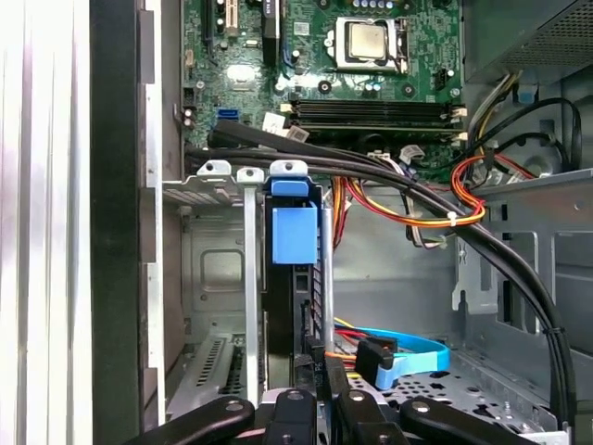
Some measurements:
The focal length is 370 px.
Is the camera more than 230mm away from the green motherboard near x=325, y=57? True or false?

True

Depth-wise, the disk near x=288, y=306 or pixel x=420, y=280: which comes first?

disk near x=288, y=306

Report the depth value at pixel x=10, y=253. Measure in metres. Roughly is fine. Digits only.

0.31

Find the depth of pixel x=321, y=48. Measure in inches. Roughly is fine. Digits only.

12

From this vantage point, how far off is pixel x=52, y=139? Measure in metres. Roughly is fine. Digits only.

0.31

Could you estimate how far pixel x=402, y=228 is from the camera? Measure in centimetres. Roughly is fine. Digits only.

34

